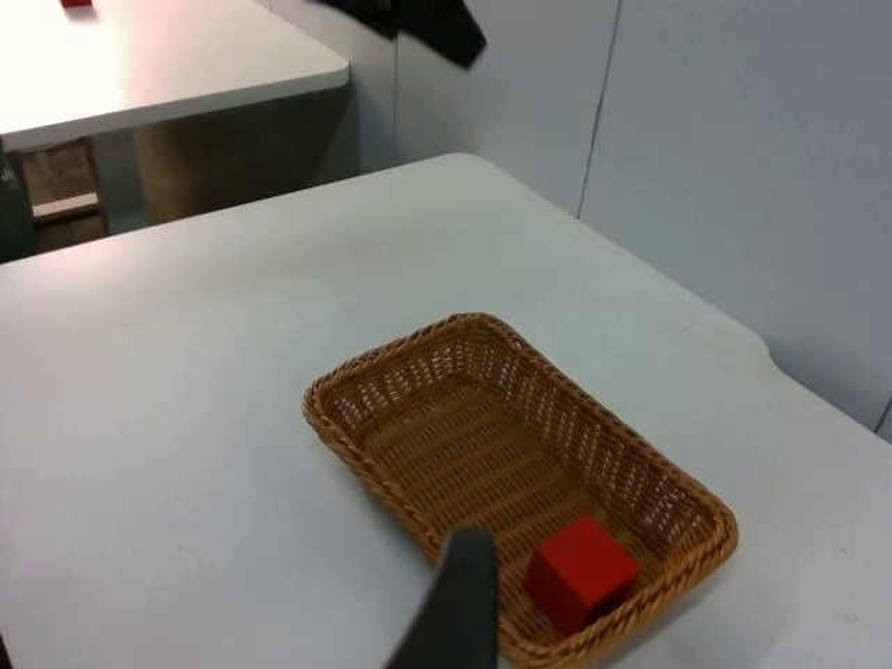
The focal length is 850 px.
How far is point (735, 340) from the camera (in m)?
0.840
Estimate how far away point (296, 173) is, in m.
1.453
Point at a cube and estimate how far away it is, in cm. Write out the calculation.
Location: (580, 572)
Endpoints: (539, 606), (617, 542)
Apparent span = sqrt((617 - 539)^2 + (606 - 542)^2) = 101 px
Physical span: about 6.6 cm
Distance from the camera = focal length * physical span / apparent span = 850 * 6.6 / 101 = 55.5 cm
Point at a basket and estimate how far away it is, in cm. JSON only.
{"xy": [460, 425], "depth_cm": 69.9}
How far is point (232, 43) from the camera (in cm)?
134.8
